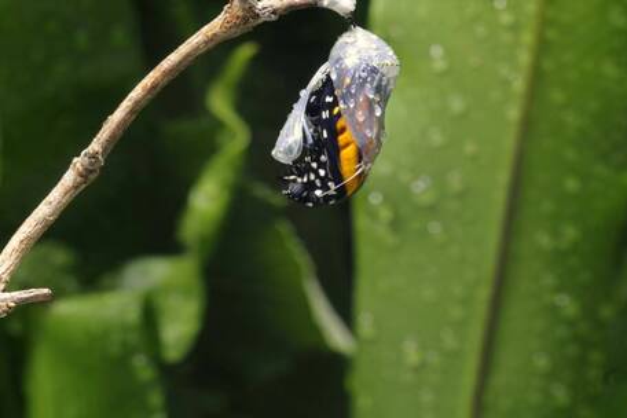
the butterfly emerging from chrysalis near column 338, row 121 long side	3 centimeters
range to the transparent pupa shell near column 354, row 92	26 centimeters
